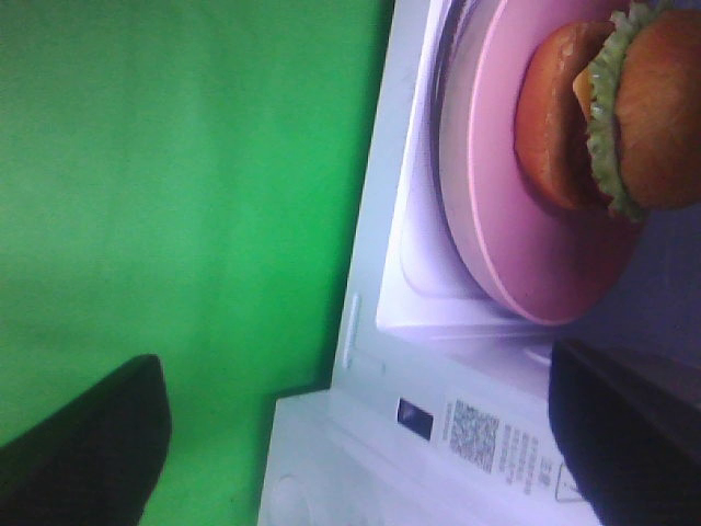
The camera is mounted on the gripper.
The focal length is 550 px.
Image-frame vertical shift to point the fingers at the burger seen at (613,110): Up.
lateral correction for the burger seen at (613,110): Right 4.9 in.
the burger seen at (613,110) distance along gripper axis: 6.1 in.
